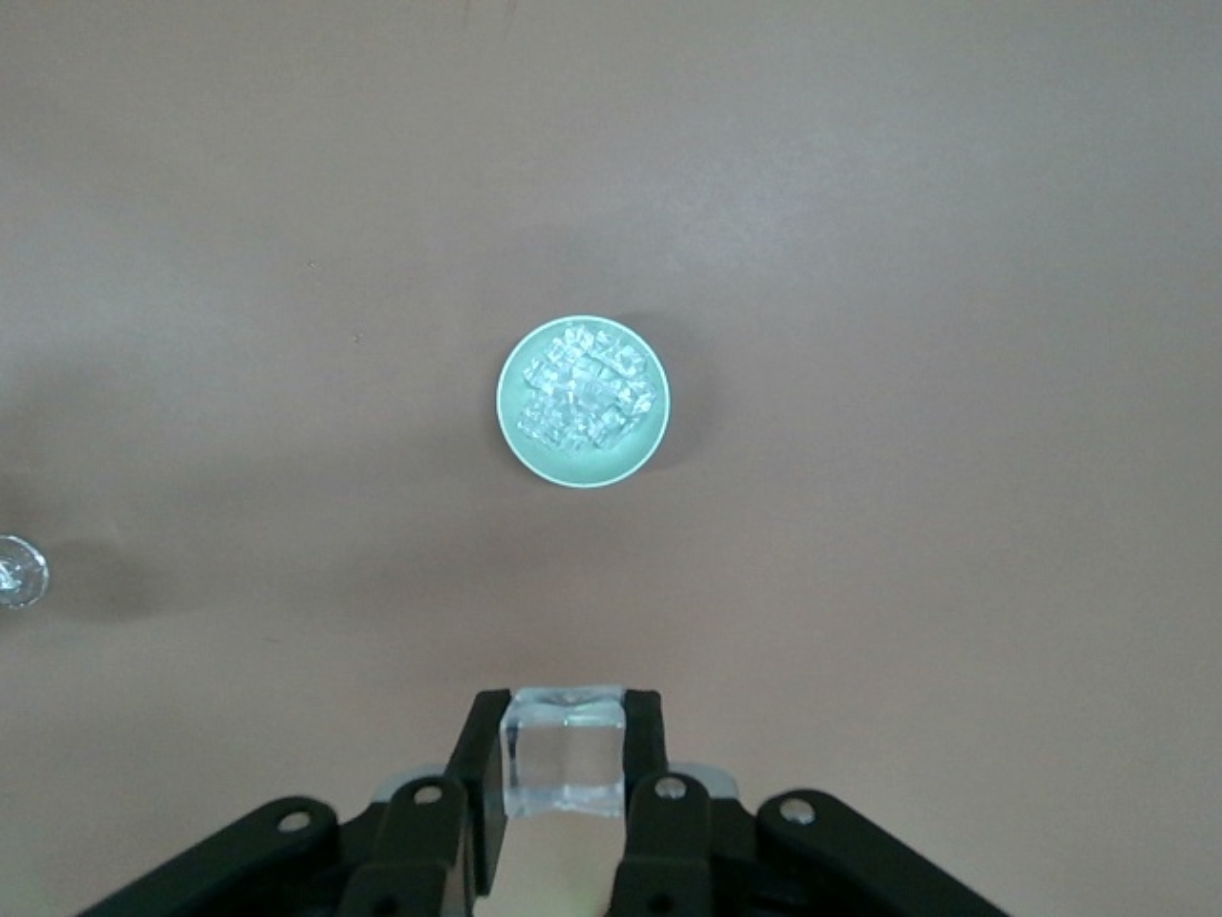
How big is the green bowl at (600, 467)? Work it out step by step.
Actual size: about 13.5 cm
Edges: (497, 402), (669, 402)
Size in the image = 669 - 497 = 172 px
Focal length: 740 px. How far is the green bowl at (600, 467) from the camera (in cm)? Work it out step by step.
Depth = focal length * actual size / size in the image = 740 * 13.5 / 172 = 58.1 cm
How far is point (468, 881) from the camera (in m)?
0.117
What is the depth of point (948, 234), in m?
0.585
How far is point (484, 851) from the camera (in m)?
0.124
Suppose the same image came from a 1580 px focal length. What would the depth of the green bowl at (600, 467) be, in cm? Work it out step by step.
Depth = focal length * actual size / size in the image = 1580 * 13.5 / 172 = 124.0 cm
